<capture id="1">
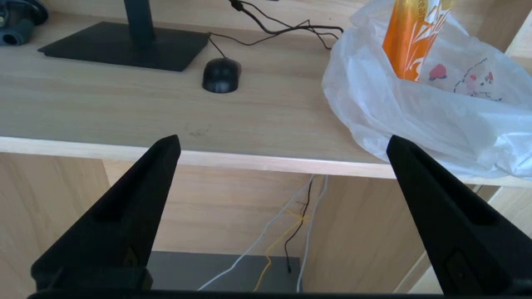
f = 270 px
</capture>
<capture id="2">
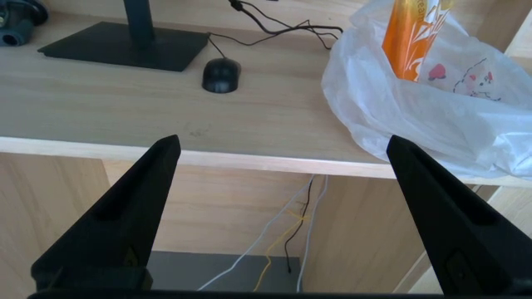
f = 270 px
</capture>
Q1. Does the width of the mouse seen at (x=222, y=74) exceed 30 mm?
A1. Yes

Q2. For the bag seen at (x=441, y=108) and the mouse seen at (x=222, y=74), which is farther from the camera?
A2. The mouse

